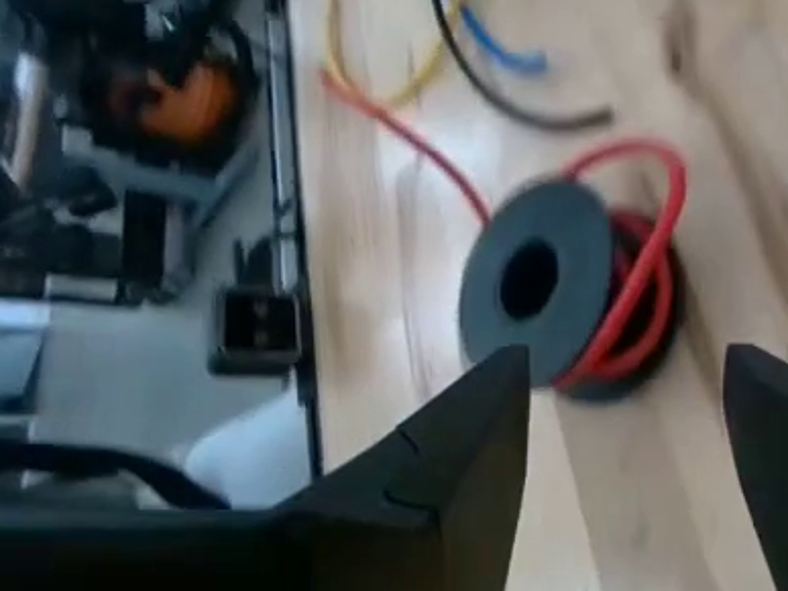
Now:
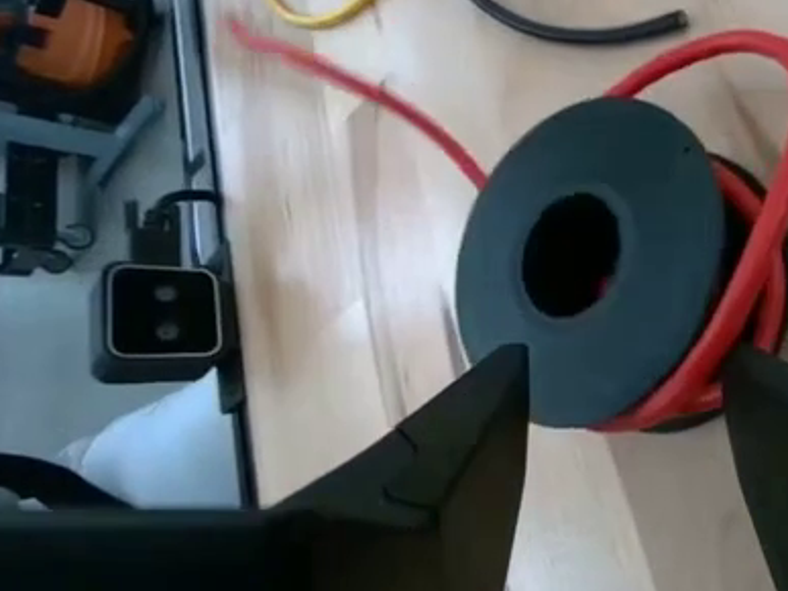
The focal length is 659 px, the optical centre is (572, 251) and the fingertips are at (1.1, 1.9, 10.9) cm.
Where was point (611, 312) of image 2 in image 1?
[550, 316]
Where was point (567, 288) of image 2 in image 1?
[527, 301]
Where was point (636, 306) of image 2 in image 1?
[564, 312]
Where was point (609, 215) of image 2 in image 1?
[553, 255]
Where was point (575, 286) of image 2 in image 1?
[532, 299]
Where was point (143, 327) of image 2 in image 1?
[245, 332]
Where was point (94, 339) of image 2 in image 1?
[209, 341]
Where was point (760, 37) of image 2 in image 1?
[650, 143]
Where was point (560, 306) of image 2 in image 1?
[522, 313]
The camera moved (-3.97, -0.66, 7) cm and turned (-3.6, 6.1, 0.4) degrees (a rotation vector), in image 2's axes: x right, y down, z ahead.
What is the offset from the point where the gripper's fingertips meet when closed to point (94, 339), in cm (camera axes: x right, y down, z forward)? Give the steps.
In image 1: (209, 341)
Lens distortion: small
Corrected for the turn = (209, 341) rotated by (3.6, -6.1, -0.4) degrees = (115, 307)
Parallax in y = 307 - 339 = -32 px
Pixels from centre = 307 - 251 = 56 px
Depth = (focal length * move down - pixels from centre * move ahead) / parallax = (659 * (-0.66) - 56 * 7) / (-32) = (-434.94 - 392) / (-32) = -826.94 / (-32) = 25.8 cm
Right of the camera ~ -19.0 cm
Down from the camera ~ 3.5 cm
From the fingertips = (right, down, depth) - fingertips = (-19.0, 3.5, 25.8) - (1.1, 1.9, 10.9) = (-20.1, 1.6, 14.9) cm
If I closed now, would that point be between the fingertips? no
